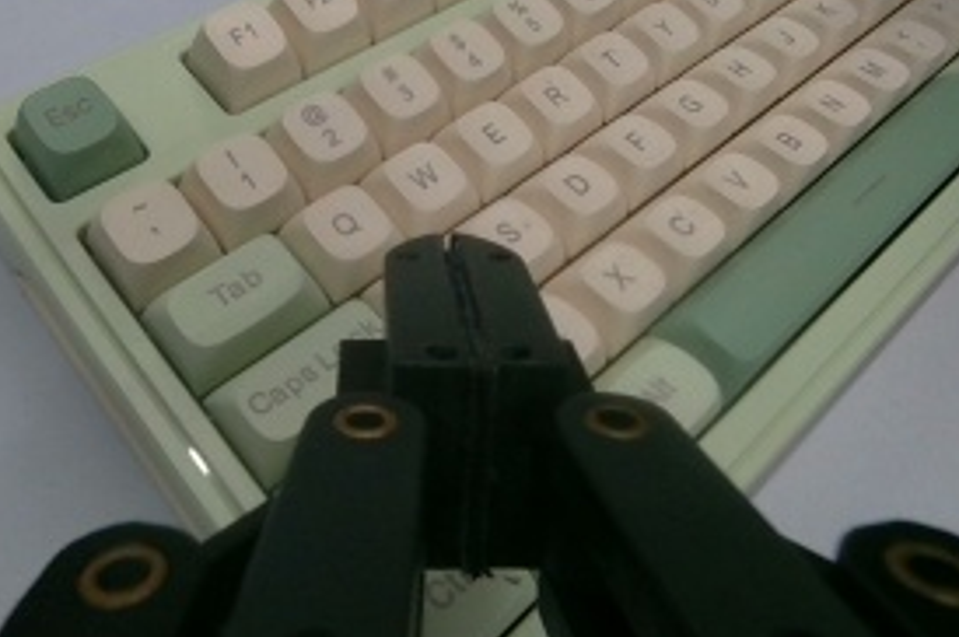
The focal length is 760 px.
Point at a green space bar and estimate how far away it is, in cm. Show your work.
Position in the image: (747, 313)
Endpoints: (808, 191), (873, 255)
Apparent size = sqrt((873 - 808)**2 + (255 - 191)**2) = 91 px
Actual size ~ 1.7 cm
Distance from the camera = focal length * actual size / apparent size = 760 * 1.7 / 91 = 14.2 cm
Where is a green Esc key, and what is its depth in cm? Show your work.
Position in the image: (75, 141)
Endpoints: (44, 90), (99, 179)
Apparent size = sqrt((99 - 44)**2 + (179 - 90)**2) = 105 px
Actual size ~ 1.9 cm
Distance from the camera = focal length * actual size / apparent size = 760 * 1.9 / 105 = 13.8 cm
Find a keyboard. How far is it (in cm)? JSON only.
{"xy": [708, 71], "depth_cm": 17.1}
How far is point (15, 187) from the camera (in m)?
0.138
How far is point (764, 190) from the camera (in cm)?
15.1
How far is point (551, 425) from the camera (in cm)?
7.0
